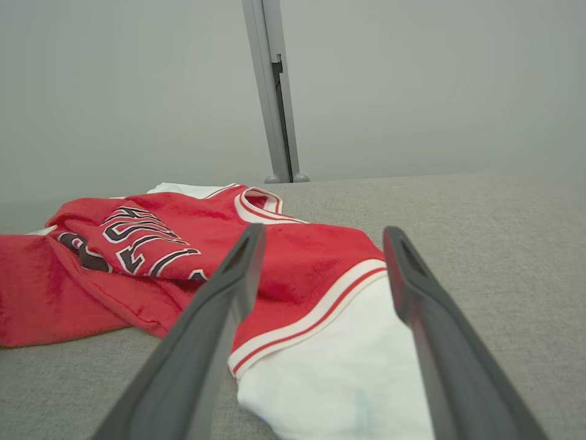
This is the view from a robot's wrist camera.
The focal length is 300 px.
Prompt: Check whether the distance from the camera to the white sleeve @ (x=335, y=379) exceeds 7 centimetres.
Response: yep

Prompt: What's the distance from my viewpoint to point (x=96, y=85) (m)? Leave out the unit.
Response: 0.673

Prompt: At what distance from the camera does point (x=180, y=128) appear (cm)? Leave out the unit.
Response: 69.9

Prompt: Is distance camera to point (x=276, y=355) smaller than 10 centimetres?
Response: nope

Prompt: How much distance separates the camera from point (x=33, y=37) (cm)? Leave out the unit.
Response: 63.6

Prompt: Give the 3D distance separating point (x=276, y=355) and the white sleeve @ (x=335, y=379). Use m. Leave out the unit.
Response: 0.037

